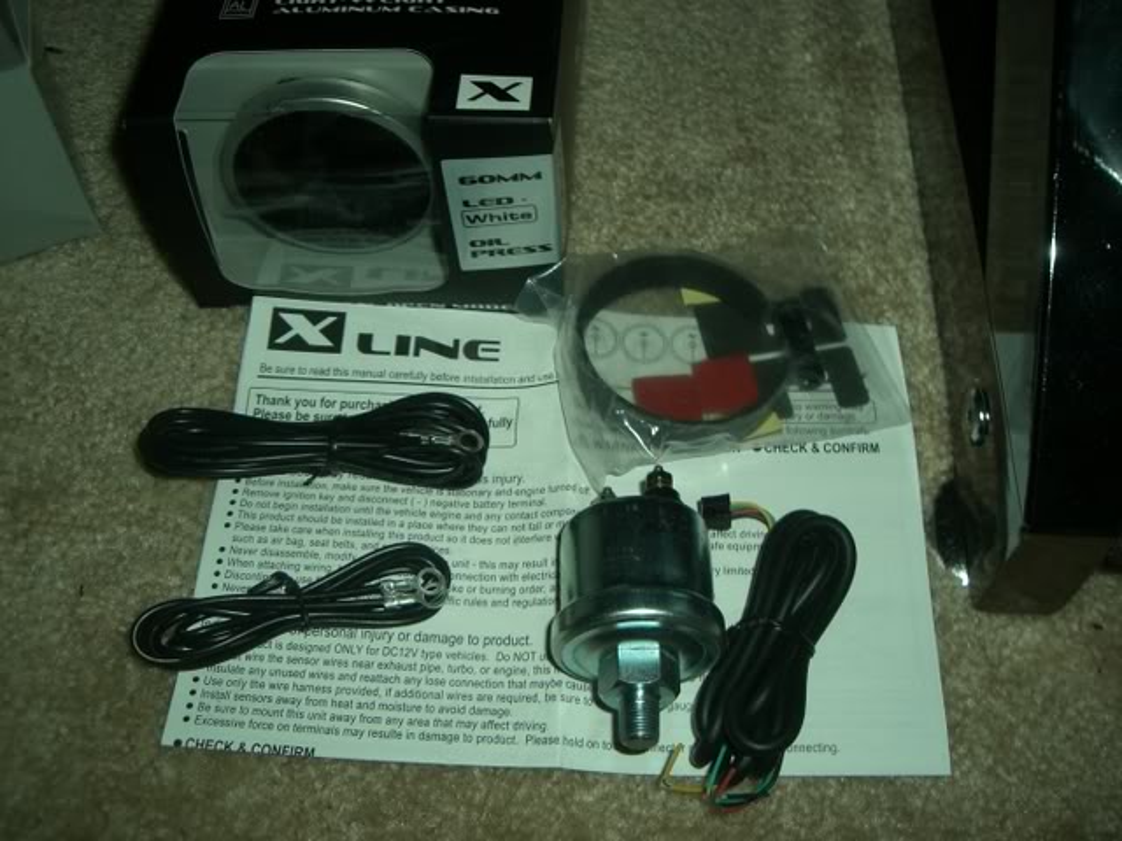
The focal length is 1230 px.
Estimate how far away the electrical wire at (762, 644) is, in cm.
33.7
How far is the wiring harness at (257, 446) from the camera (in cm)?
36.9
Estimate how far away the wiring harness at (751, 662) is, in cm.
33.7
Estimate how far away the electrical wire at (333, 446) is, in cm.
36.9
